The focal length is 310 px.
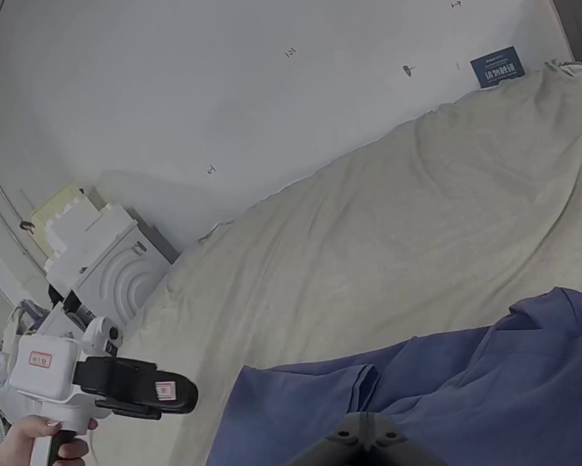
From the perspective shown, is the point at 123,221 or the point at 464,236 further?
the point at 123,221

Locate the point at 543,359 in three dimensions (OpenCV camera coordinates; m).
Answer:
(0.161, 0.079, 0.141)

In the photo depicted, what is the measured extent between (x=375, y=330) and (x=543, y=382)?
0.686 ft

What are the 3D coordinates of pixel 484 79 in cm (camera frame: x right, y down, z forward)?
(64.5, -58.8, 88.5)

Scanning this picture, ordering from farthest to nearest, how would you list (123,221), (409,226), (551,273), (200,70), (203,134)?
(123,221) → (203,134) → (200,70) → (409,226) → (551,273)

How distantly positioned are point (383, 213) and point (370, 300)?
21.0 centimetres

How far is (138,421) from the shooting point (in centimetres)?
54.8

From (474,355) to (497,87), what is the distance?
1025 mm

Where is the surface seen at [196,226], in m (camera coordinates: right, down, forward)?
(-0.544, -0.046, 1.748)

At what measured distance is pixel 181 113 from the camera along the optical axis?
1.377m

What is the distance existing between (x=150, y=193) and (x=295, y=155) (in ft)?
3.057

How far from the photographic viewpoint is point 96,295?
4.478ft

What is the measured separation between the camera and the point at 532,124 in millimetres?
445

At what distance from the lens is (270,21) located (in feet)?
3.419

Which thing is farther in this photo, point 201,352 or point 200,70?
point 200,70

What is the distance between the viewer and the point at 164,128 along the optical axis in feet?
4.760

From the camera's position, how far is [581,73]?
0.465 m

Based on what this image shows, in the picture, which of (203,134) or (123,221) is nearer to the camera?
(203,134)

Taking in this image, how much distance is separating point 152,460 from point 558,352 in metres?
0.595

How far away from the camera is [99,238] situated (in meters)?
1.545

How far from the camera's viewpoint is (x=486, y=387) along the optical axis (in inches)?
6.29

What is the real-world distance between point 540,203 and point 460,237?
0.115m

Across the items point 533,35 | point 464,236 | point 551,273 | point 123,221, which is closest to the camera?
point 551,273
